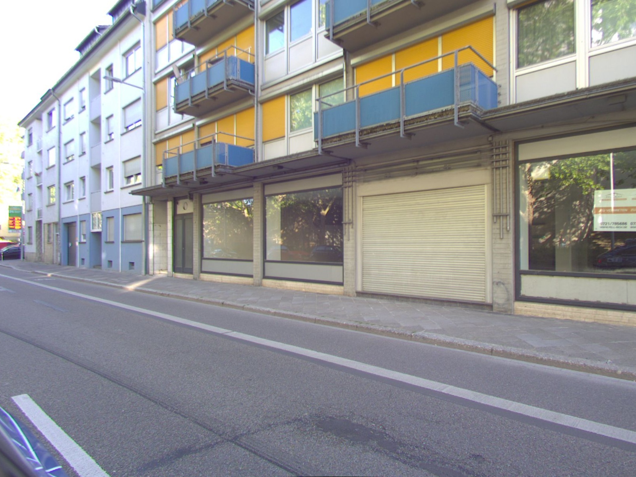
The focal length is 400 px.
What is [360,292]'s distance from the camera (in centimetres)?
1028

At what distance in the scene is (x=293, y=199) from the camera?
45.8ft

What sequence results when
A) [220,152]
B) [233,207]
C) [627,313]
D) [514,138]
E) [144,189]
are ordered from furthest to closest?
1. [144,189]
2. [233,207]
3. [220,152]
4. [514,138]
5. [627,313]

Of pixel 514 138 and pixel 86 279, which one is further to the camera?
pixel 86 279

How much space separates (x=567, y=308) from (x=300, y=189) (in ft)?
24.9

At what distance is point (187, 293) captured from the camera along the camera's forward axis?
12.5m

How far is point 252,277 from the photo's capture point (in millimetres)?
13671

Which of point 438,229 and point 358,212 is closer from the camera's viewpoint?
point 438,229

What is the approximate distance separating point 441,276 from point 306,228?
1201 cm

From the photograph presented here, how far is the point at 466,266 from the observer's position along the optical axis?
8.37m

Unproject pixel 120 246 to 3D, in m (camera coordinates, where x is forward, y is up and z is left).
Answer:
(21.55, -0.40, 10.43)

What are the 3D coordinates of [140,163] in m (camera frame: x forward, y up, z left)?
(19.67, 3.53, 8.57)

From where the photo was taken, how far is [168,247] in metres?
17.6

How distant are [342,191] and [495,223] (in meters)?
5.18

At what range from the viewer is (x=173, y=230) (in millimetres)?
17465

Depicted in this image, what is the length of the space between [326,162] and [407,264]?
11.8 feet

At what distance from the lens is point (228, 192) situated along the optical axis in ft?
48.1

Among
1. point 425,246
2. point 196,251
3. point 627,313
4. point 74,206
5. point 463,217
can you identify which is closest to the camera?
point 627,313

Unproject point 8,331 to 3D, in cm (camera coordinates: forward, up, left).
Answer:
(734, -162, 550)

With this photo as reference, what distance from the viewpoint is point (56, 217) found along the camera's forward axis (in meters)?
30.4

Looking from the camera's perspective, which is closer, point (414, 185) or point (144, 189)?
point (414, 185)

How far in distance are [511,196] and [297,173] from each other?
6.15m

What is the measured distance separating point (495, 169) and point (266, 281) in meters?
7.91
